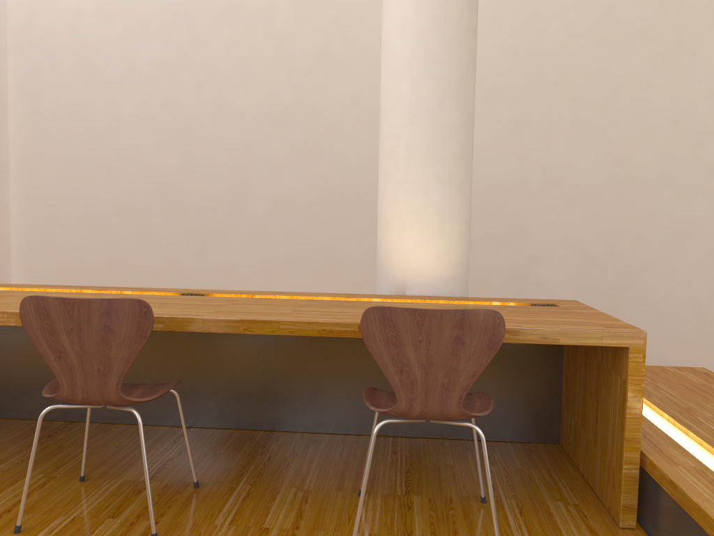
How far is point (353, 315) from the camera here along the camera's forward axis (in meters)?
2.02

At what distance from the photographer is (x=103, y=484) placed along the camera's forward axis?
6.96 ft

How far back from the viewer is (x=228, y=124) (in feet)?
14.5

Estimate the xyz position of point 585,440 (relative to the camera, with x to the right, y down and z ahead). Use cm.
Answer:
(83, 63, 225)

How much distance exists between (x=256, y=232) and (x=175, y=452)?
2264 millimetres

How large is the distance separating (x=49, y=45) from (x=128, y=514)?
3.81 m

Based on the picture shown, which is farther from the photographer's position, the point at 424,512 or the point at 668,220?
the point at 668,220

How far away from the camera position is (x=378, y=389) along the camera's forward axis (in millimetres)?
1971

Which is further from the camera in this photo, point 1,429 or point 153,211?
point 153,211

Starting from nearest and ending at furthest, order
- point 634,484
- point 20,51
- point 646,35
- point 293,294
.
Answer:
point 634,484 < point 293,294 < point 646,35 < point 20,51

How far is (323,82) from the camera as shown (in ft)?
14.3

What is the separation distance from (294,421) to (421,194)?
112 cm

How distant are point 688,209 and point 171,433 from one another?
3.62m

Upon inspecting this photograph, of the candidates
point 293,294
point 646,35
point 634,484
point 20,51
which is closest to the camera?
point 634,484

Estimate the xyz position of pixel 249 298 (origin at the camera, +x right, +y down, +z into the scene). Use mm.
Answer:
(-423, 119, 2426)

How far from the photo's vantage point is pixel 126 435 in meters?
2.61

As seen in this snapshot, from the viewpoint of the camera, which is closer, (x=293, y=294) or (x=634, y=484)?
(x=634, y=484)

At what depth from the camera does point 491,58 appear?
4259mm

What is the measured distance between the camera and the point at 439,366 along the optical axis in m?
1.67

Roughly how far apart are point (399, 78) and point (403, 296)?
36.6 inches

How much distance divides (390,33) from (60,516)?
2206mm

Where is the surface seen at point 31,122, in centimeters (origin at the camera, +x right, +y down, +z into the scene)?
(-239, -107, 454)

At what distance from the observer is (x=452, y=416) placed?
1.71 metres
